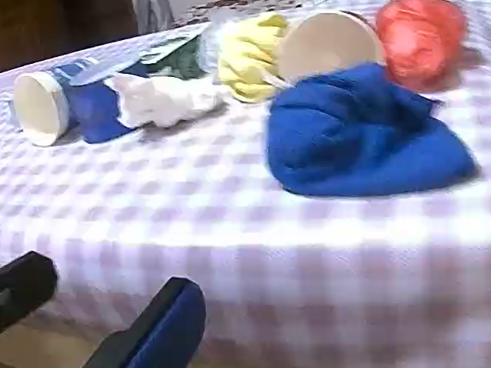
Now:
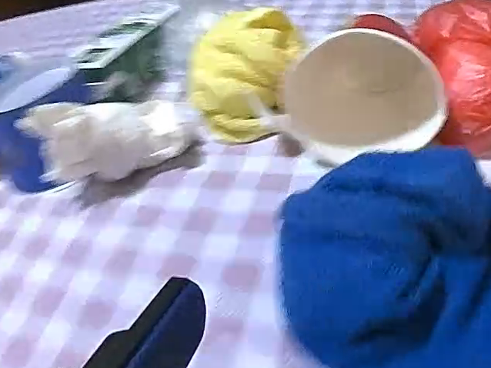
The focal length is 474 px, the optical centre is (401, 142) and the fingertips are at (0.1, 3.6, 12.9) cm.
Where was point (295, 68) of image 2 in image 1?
[284, 44]
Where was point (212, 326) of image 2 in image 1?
[224, 181]
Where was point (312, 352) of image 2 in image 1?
[281, 184]
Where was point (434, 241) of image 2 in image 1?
[357, 113]
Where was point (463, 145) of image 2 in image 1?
[393, 77]
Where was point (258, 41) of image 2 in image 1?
[266, 34]
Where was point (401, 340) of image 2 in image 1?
[334, 168]
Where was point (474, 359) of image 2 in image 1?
[379, 176]
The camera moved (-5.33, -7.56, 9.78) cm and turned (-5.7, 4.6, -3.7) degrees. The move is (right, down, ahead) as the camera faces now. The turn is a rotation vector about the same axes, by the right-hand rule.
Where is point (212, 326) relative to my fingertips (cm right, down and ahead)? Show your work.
Match in image 1: (224, 181)
Lens distortion: too large to triangulate
Depth by eye ≈ 15.1 cm
Right of the camera ≈ -6.8 cm
Down from the camera ≈ 6.6 cm
From the fingertips = (right, down, depth) − fingertips = (-6.8, 6.6, 15.1) − (0.1, 3.6, 12.9) = (-6.9, 3.0, 2.2) cm
Would the fingertips close on that exact spot? no
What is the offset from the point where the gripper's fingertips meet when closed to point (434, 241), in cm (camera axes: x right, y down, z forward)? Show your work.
Match in image 1: (357, 113)
Lens distortion: small
Without the rotation = (357, 113) rotated by (5.7, -4.6, 3.7) degrees = (321, 61)
Parallax in y = 61 − 241 = -180 px
Pixels from centre = 61 − 142 = -81 px
Depth = (focal length × move down − pixels from centre × move ahead) ÷ parallax = (474 × (-7.56) − (-81) × 9.78) ÷ (-180) = (-3583.44 − (-792.18)) ÷ (-180) = -2791.26 ÷ (-180) = 15.5 cm
Right of the camera = (x − centre x) × depth ÷ focal length = (434 − 401) × 15.5 ÷ 474 = 1.1 cm
Down from the camera = (y − centre y) × depth ÷ focal length = (241 − 142) × 15.5 ÷ 474 = 3.2 cm
From the fingertips = (right, down, depth) − fingertips = (1.1, 3.2, 15.5) − (0.1, 3.6, 12.9) = (1.0, -0.4, 2.6) cm
Would the fingertips close on that exact spot? no
